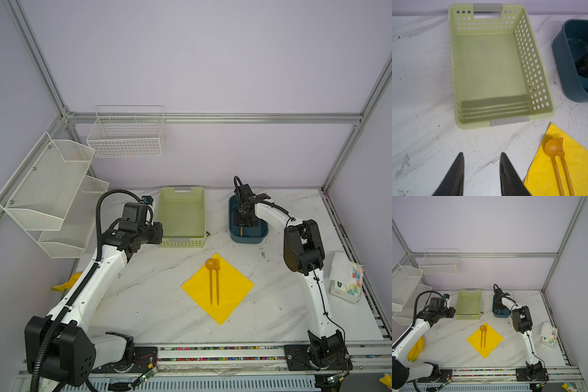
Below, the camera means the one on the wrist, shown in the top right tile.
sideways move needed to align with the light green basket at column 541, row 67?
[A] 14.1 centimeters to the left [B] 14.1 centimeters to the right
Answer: B
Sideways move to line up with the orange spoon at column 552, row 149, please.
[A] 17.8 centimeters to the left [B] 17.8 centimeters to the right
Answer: B
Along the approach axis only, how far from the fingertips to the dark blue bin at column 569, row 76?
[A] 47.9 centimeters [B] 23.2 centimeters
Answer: B
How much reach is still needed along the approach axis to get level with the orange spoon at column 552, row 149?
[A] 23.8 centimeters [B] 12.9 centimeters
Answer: B
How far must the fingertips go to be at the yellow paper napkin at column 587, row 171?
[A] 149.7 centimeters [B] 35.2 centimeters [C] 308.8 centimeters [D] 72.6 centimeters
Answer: B
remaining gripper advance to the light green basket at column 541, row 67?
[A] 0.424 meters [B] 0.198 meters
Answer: B
